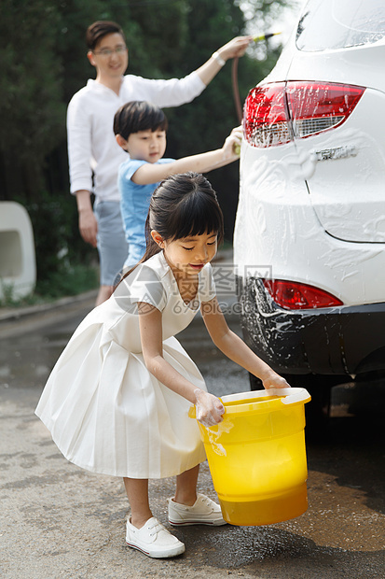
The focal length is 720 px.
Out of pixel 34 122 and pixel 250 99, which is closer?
pixel 250 99

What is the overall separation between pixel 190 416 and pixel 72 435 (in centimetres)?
44

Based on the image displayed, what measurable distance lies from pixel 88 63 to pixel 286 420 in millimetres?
9889

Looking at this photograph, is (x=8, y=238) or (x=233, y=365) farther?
(x=8, y=238)

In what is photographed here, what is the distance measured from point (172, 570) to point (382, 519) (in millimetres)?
715

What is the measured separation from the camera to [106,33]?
4.26m

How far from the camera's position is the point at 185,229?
2150 mm

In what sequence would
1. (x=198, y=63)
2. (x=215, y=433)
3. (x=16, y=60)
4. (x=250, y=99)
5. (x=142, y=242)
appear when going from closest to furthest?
1. (x=215, y=433)
2. (x=250, y=99)
3. (x=142, y=242)
4. (x=16, y=60)
5. (x=198, y=63)

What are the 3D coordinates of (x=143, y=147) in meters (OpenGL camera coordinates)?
(-0.22, 0.63, -3.16)

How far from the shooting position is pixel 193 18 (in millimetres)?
17031

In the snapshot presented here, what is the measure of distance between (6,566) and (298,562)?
34.5 inches

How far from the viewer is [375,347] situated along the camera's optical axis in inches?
89.7

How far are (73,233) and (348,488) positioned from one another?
30.9 feet

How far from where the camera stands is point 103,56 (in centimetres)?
416

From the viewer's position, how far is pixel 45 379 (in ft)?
15.1

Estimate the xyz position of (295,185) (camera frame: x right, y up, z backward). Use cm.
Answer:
(33, 33, -231)

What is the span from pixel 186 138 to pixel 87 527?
14953 mm

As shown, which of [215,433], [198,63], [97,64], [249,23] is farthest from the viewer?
[249,23]

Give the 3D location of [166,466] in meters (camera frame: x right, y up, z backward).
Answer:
(-0.08, -0.55, -2.23)

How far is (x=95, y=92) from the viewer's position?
4105 mm

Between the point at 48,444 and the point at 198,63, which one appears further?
the point at 198,63

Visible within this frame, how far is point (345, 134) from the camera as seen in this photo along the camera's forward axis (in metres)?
2.23

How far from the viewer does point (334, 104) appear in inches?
88.1
